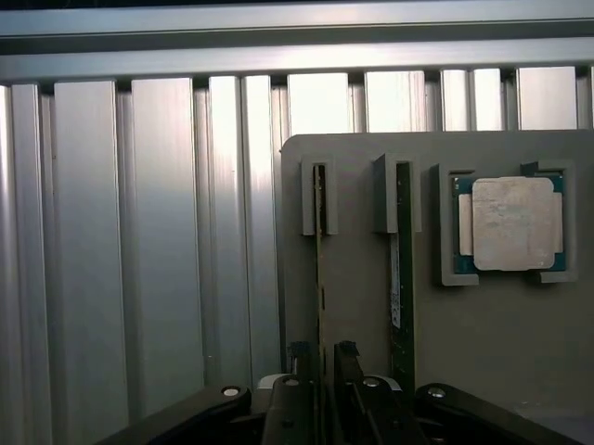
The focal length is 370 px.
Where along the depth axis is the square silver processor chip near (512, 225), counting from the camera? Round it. 7 in
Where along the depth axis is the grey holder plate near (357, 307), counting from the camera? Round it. 7 in
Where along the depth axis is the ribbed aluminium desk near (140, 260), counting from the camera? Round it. 7 in
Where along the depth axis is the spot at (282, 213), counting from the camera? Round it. 7 in
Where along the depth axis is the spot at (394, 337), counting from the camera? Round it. 7 in
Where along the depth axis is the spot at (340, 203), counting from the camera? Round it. 7 in
